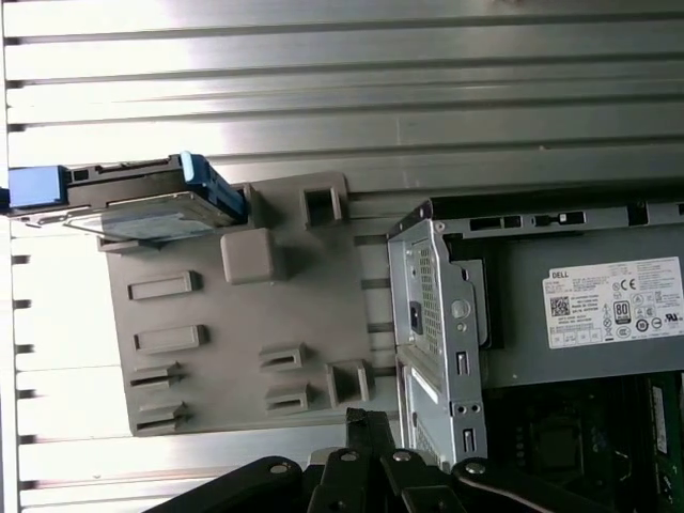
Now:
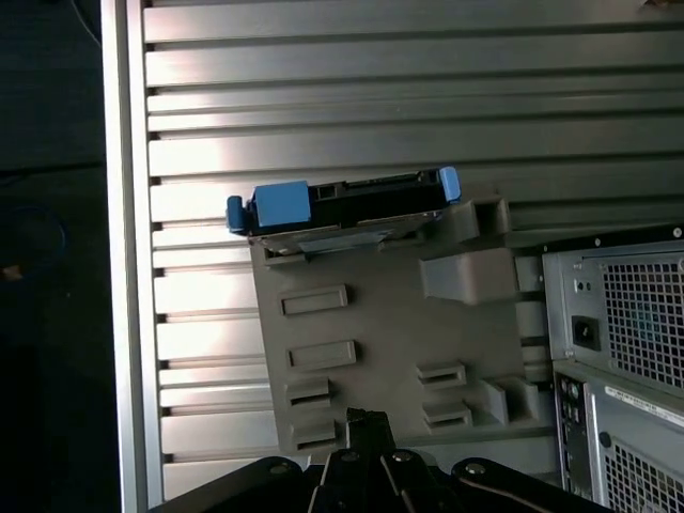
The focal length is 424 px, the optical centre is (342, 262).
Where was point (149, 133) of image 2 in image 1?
[9, 125]
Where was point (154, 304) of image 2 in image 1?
[12, 290]
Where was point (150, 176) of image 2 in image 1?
[11, 167]
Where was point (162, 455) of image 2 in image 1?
[18, 436]
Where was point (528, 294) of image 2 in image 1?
[380, 281]
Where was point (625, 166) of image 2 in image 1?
[476, 155]
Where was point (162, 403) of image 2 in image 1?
[19, 386]
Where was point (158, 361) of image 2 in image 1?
[16, 346]
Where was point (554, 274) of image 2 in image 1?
[398, 261]
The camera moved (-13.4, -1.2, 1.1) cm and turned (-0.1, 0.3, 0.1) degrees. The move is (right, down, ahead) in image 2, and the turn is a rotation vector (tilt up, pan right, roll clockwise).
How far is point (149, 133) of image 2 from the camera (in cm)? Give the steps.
Same point in image 1: (9, 125)
Lens distortion: small
Without the rotation = (9, 125) rotated by (0.1, -0.3, -0.1) degrees = (5, 124)
Disparity in x = 5 - 149 = -144 px
Pixels from centre = 5 - 342 = -337 px
Depth = (focal length × move right - pixels from centre × move ahead) / disparity = (424 × (-13.4) - (-337) × 1.1) / (-144) = (-5681.6 - (-370.7)) / (-144) = -5310.9 / (-144) = 36.9 cm
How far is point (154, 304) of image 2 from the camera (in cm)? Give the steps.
Same point in image 1: (12, 290)
Lens distortion: small
Without the rotation = (12, 290) rotated by (0.1, -0.3, -0.1) degrees = (9, 290)
Disparity in x = 9 - 154 = -145 px
Pixels from centre = 9 - 342 = -333 px
Depth = (focal length × move right - pixels from centre × move ahead) / disparity = (424 × (-13.4) - (-333) × 1.1) / (-145) = (-5681.6 - (-366.3)) / (-145) = -5315.3 / (-145) = 36.7 cm
